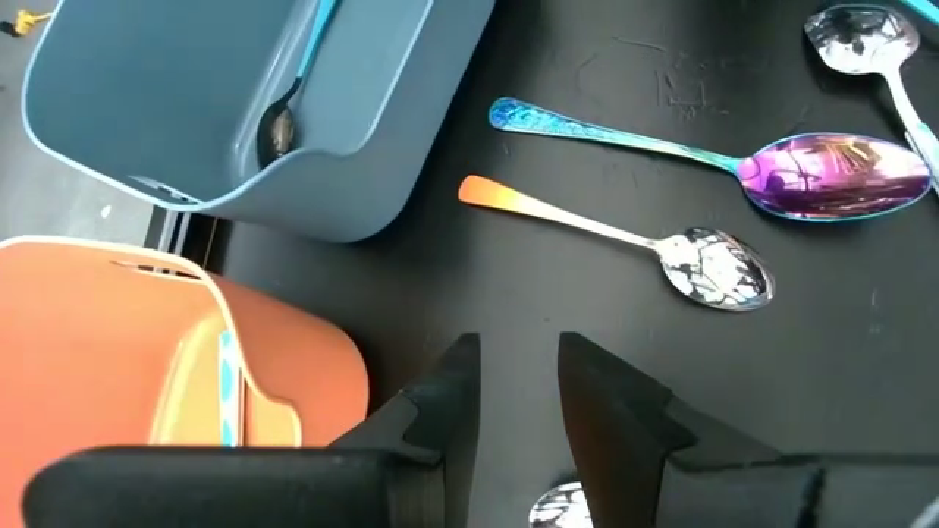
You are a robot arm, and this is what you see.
- Suppose the gripper doesn't move. Would the orange-handled spoon near [616, 233] need to move left to come in line with it? Answer in JSON.
- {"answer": true}
- So, the iridescent spoon near [837, 175] or the silver spoon bowl near [558, 505], which would you say is closer to the gripper's fingertips? Answer in JSON.
- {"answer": "silver spoon bowl"}
- camera-relative depth of the black spoon near [279, 132] versus the iridescent spoon near [837, 175]: closer or farther? Answer in JSON.
- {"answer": "farther"}
- Lateral alignment with the black spoon near [279, 132]: which direction should the gripper move? Answer in JSON.
- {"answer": "left"}
- Relative to the photo, should the silver spoon bowl near [558, 505] be pushed down or up so it arrives at the black spoon near [279, 132]? Answer in JSON.
- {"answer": "up"}
